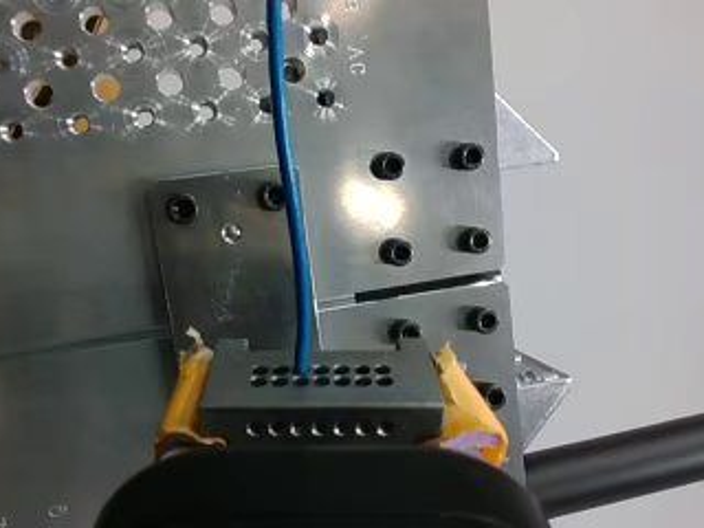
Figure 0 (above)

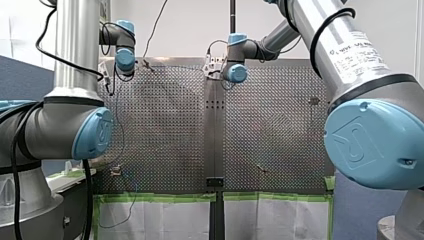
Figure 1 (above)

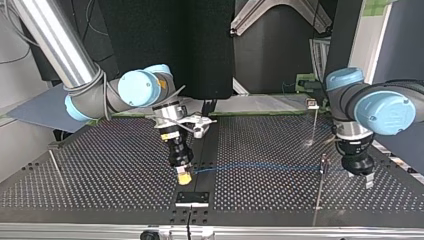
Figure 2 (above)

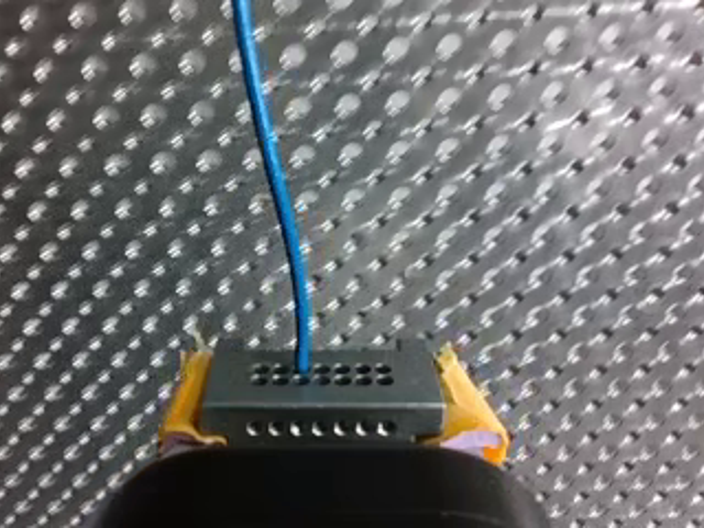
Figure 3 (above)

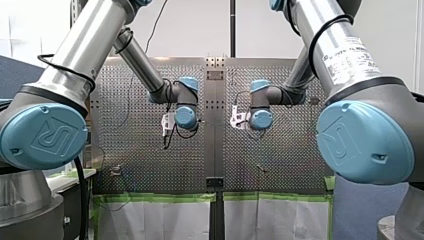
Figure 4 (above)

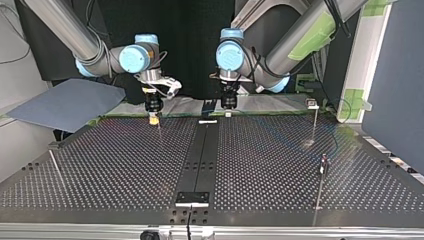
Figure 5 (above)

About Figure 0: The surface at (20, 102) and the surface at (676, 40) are 26.4 centimetres apart.
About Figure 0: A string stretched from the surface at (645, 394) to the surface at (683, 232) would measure 7.8 centimetres.
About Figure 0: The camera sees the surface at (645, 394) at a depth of 32.5 centimetres.
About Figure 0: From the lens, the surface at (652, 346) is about 32.1 centimetres away.
